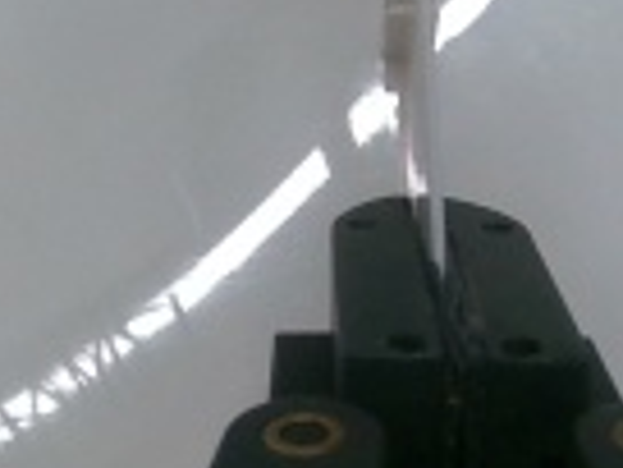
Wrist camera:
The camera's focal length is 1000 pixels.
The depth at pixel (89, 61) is one hundred ninety millimetres.
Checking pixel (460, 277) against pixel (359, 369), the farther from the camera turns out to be pixel (460, 277).
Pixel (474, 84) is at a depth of one hundred seventy-nine millimetres.
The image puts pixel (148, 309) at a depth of one hundred seventy-nine millimetres.
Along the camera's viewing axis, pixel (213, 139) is one hundred eighty-four millimetres out.
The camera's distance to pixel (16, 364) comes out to one hundred eighty millimetres.
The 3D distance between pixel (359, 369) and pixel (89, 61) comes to one hundred twenty-one millimetres.
